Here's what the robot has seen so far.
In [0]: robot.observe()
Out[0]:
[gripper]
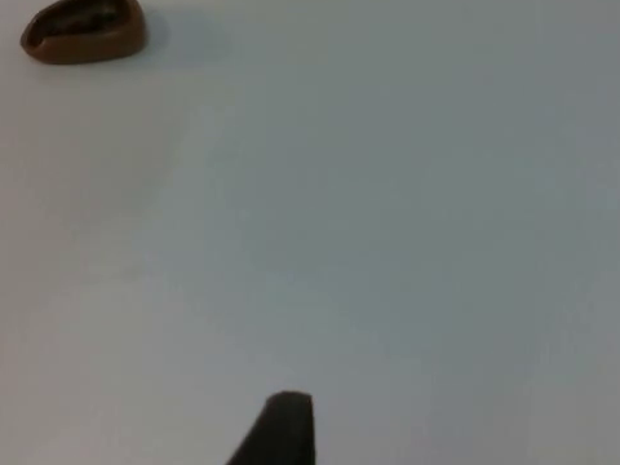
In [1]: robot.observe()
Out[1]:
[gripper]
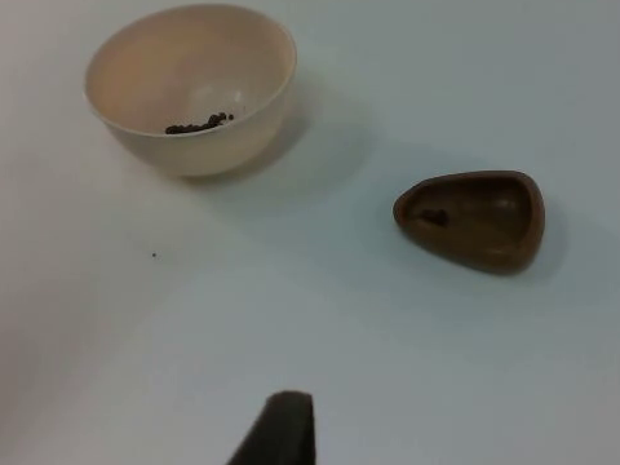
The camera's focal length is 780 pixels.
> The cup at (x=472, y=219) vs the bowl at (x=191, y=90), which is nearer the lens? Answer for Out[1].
cup
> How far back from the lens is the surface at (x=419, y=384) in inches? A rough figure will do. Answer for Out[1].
17
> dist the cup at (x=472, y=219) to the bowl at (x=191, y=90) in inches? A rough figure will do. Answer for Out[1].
10
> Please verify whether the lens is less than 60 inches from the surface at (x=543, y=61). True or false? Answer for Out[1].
True
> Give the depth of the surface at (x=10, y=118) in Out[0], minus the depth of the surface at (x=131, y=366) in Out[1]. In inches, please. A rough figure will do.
5
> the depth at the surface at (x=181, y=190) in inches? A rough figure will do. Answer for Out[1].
22
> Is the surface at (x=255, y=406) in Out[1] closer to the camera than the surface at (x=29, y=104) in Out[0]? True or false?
True
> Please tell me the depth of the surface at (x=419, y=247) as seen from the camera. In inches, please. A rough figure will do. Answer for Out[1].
20
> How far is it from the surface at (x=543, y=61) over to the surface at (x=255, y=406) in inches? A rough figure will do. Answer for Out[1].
14
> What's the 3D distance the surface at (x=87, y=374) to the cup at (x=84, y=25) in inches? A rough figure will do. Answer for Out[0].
12
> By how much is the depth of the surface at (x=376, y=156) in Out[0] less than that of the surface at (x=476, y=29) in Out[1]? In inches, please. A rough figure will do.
5
